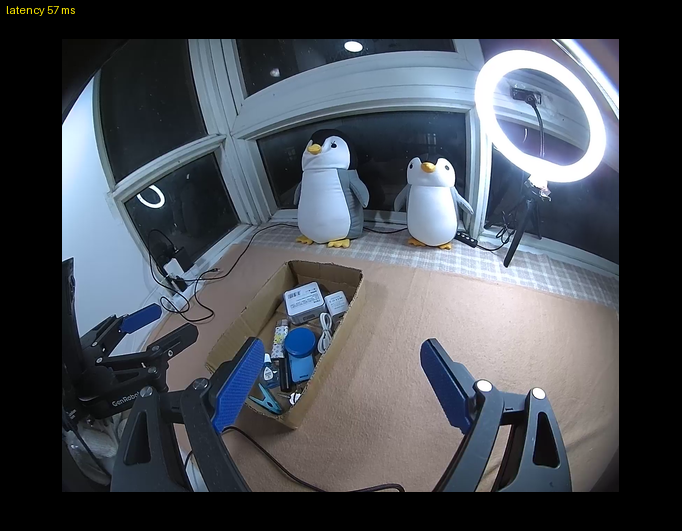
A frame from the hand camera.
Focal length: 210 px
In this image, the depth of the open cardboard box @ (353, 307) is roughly 322 mm.
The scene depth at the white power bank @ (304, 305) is 364 mm.
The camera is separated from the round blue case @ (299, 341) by 320 mm.
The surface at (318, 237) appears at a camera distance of 545 mm.
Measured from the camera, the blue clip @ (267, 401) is 258 mm away.
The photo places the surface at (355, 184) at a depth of 476 mm.
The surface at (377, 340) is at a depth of 325 mm.
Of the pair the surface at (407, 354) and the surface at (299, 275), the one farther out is the surface at (299, 275).
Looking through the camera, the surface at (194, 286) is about 505 mm away.
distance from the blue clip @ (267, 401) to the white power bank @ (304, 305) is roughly 173 mm
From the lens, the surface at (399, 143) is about 442 mm away.
